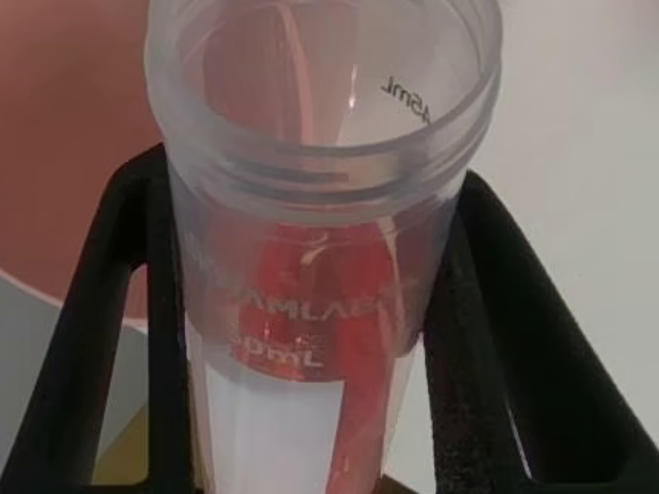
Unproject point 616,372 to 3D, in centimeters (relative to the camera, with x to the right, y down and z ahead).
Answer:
(8.0, 3.5, 29.0)

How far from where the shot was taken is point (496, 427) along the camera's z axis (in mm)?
86

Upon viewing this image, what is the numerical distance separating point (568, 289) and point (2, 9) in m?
0.176

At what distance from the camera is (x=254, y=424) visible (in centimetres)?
12.8

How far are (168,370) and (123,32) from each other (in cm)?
20.5

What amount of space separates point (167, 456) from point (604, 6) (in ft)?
0.582

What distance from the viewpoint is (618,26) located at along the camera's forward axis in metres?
0.228

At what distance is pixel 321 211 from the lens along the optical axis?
3.80 inches

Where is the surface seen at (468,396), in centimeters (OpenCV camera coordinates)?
(1.2, 1.4, 9.2)

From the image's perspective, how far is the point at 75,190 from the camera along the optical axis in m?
0.274

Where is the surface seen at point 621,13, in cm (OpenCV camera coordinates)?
(6.4, -5.2, 22.5)

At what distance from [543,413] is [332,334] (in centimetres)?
2.7

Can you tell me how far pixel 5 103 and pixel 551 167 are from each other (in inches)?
5.97

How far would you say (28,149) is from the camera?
0.904 ft

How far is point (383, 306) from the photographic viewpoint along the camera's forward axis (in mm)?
110

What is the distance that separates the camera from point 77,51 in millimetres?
281

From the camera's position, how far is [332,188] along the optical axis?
95 mm
